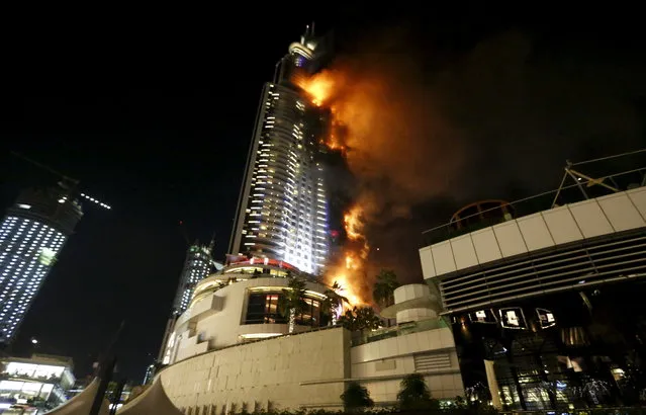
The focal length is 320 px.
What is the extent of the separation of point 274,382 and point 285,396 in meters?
1.98

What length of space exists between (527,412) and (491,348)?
9.31 meters

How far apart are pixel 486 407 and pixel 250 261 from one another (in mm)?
61567

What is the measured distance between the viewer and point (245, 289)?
55.8 meters

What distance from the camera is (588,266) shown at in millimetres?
17141

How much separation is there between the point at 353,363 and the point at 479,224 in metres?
15.8

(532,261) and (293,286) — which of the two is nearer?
(532,261)

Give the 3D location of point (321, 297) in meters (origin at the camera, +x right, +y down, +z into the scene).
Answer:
(-0.19, 16.55, 60.06)

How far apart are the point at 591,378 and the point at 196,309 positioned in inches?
2246

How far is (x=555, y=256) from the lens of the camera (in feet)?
59.2

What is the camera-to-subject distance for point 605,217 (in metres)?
17.6

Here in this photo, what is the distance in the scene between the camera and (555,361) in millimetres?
17688

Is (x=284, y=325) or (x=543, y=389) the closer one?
(x=543, y=389)

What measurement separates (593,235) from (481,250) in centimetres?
553

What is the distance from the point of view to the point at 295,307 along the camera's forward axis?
1922 inches

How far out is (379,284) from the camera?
4538cm

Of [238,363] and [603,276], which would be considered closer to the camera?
[603,276]

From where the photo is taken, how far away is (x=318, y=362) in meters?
29.1

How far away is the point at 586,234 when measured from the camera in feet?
57.8

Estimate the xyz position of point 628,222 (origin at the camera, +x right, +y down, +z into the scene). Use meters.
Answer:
(15.94, 0.77, 16.95)

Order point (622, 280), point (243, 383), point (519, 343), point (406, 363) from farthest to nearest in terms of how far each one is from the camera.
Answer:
point (243, 383) > point (406, 363) > point (519, 343) > point (622, 280)

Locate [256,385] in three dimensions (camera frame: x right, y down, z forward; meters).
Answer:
(-6.66, 17.70, 32.41)

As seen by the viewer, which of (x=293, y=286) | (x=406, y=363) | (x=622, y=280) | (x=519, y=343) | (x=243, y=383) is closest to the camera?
(x=622, y=280)
